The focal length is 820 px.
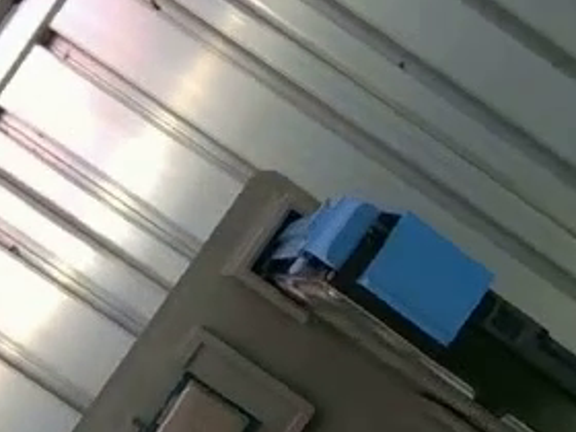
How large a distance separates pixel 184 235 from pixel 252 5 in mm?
104

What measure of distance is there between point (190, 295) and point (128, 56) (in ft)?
0.347

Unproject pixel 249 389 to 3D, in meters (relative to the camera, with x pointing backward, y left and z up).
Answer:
(-0.330, 0.016, -0.071)

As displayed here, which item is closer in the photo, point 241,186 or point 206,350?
point 206,350

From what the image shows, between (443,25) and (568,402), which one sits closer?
(568,402)

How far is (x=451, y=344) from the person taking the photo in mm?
196

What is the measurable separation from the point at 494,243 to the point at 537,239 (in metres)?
0.019

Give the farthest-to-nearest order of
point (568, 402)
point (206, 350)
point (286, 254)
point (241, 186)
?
point (241, 186), point (206, 350), point (286, 254), point (568, 402)

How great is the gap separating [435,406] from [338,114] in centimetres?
13.1

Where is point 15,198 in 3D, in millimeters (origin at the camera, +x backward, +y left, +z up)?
(-339, 116, 7)

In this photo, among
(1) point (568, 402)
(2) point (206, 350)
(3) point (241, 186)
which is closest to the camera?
(1) point (568, 402)

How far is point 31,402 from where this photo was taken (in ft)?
1.097

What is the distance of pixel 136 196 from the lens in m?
0.346

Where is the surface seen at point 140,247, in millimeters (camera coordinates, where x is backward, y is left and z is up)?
(-344, 63, -14)

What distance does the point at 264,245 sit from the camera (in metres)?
0.307

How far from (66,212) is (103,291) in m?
0.037

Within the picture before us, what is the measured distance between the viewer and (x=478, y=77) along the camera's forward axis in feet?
1.204

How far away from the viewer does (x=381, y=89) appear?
36.2 cm

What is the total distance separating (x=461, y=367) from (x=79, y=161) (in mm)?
205

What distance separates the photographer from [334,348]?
1.120 ft

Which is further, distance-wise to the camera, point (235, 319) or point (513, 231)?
point (513, 231)

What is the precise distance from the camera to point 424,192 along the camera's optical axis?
0.363 m

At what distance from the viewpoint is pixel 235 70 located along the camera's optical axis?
0.354 m
